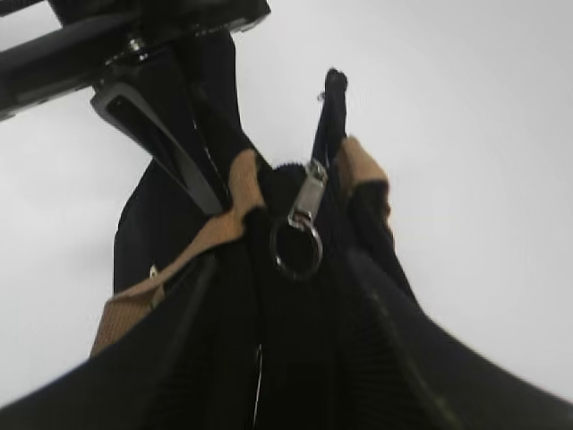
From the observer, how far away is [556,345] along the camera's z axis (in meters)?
0.36

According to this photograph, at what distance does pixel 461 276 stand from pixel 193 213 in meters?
0.25

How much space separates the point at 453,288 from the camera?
1.194ft

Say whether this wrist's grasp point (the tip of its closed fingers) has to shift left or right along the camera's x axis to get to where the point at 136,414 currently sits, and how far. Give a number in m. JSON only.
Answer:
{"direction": "left", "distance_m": 0.018}

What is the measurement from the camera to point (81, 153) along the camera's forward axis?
0.36m

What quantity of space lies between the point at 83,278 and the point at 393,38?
0.39 meters

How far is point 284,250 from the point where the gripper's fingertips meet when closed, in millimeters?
54

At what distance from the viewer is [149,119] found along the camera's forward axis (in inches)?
7.60

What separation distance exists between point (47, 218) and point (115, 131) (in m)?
0.09

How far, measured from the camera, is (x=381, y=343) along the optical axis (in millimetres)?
85

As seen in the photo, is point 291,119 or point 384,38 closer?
point 291,119

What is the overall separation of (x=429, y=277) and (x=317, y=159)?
0.656ft

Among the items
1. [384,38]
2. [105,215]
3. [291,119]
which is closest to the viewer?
[105,215]

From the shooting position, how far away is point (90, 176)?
349 mm

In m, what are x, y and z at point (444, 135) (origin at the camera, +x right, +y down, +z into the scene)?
(0.155, -0.063, 0.439)

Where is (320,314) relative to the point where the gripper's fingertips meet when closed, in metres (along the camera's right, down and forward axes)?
(0.013, 0.018, 0.045)

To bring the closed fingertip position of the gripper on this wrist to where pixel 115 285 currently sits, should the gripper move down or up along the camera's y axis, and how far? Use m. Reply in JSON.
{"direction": "down", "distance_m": 0.036}

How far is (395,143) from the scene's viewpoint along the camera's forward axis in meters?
0.42

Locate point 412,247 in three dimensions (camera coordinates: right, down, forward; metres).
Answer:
(0.105, 0.042, 0.375)

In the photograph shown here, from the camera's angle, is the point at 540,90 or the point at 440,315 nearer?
the point at 440,315

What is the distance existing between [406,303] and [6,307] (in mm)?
298

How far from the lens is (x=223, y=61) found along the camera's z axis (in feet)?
0.64

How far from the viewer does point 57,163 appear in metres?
0.35

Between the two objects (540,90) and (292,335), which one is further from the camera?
(540,90)

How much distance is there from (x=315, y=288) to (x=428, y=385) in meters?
0.10

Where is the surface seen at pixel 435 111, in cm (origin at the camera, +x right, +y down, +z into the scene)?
(15.1, -8.9, 45.3)

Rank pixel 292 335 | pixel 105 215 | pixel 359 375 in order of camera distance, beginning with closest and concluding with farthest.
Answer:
pixel 359 375 → pixel 292 335 → pixel 105 215
